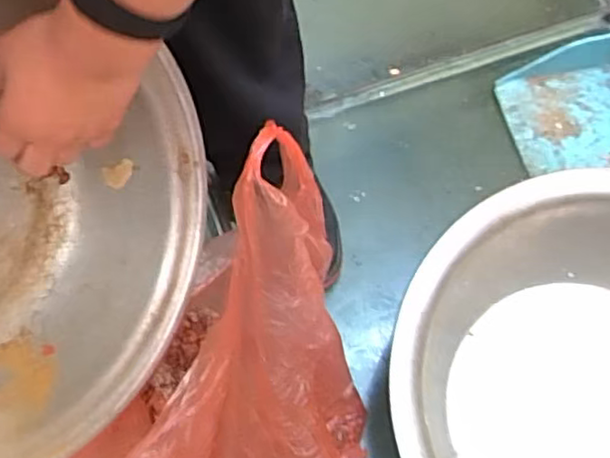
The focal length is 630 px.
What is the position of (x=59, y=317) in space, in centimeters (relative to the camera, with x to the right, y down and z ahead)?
(-22.7, 8.3, 58.5)

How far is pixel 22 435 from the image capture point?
1.588 ft

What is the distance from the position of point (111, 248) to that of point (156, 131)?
11.8 centimetres

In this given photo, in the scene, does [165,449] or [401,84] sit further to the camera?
[401,84]

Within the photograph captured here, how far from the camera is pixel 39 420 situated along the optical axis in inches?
19.74

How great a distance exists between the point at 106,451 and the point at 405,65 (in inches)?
26.00

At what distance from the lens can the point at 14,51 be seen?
1.330ft

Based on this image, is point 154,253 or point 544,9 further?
point 544,9

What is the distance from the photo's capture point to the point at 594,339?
768 mm

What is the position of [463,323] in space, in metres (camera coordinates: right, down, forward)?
(0.188, 0.113, 0.743)

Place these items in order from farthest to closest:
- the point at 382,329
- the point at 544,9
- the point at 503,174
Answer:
the point at 544,9
the point at 503,174
the point at 382,329

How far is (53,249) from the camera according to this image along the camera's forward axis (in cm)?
59.5

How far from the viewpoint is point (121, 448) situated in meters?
0.59

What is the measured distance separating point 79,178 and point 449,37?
0.63m

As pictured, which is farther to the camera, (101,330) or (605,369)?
(605,369)

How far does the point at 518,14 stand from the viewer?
0.98 metres

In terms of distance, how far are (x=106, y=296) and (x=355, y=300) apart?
322mm

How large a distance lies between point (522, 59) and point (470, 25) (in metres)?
0.12

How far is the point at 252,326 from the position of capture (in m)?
0.54

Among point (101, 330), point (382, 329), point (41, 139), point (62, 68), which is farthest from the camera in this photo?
point (382, 329)

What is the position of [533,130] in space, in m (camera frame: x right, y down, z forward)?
(0.315, -0.135, 0.879)

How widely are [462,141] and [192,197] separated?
1.476 feet

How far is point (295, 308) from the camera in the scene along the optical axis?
49.6 centimetres
